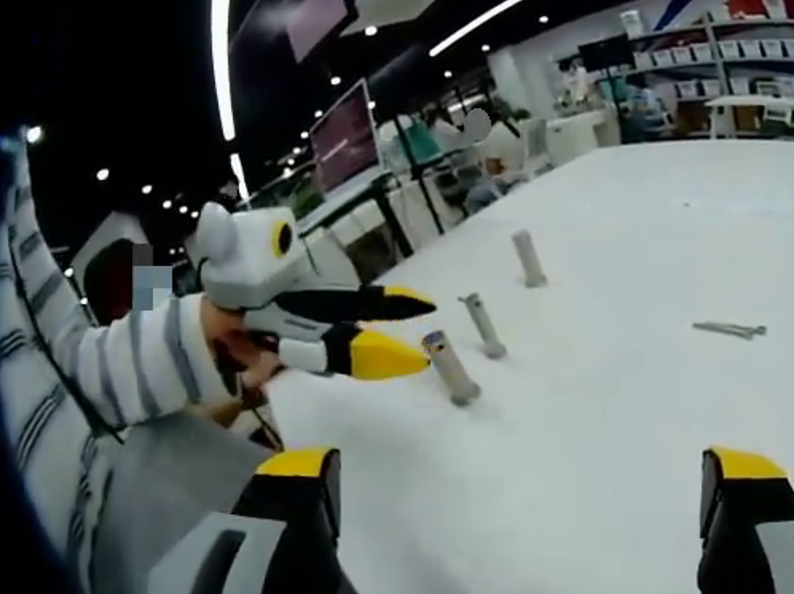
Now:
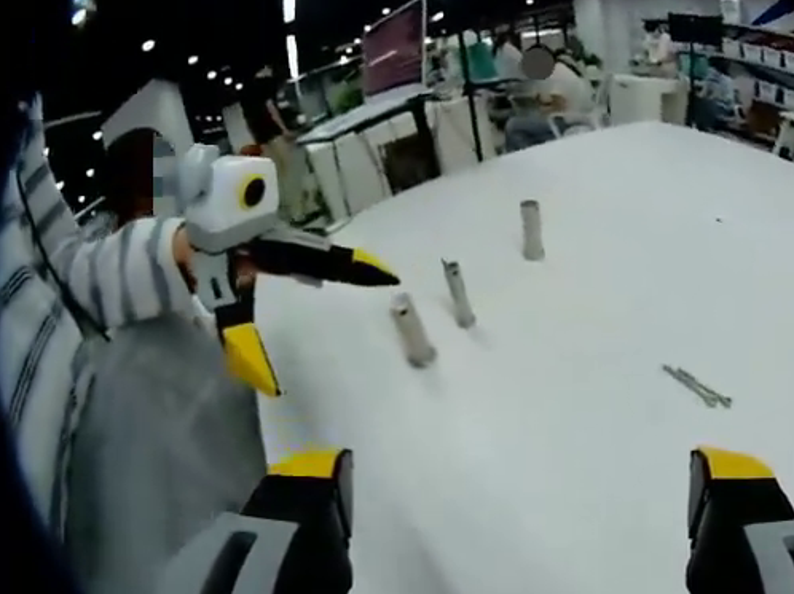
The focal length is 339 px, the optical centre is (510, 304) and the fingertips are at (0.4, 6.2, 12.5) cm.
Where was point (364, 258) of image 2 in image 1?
[396, 291]
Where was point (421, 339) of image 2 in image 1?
[463, 377]
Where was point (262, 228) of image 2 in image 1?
[292, 278]
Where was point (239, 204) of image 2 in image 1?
[274, 252]
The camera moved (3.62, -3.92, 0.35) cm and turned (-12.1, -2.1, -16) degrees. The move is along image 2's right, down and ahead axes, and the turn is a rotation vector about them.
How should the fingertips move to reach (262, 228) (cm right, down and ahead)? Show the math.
Same point in image 1: (292, 278)
Lens distortion: too large to triangulate
Depth by eye ~ 20.8 cm
Right of the camera ~ -19.5 cm
Down from the camera ~ -6.0 cm
From the fingertips = (right, down, depth) - fingertips = (-19.5, -6.0, 20.8) - (0.4, 6.2, 12.5) = (-19.9, -12.2, 8.3) cm
Between the fingers? no
